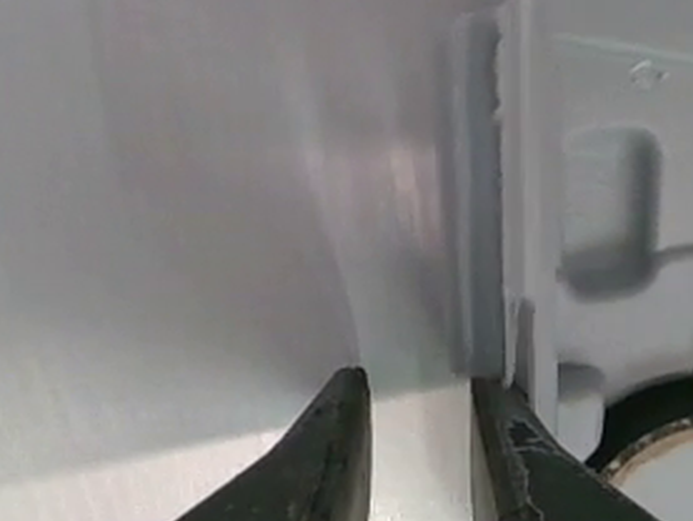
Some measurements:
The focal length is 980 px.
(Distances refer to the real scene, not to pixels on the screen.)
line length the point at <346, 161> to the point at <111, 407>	5.0 centimeters.
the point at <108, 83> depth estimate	12.5 centimeters.
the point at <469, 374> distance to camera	15.2 centimeters.
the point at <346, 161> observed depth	13.5 centimeters.
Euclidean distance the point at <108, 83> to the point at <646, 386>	8.8 centimeters.
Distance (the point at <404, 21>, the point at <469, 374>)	5.6 centimeters.
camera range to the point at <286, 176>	13.4 centimeters.
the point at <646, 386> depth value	14.4 centimeters.
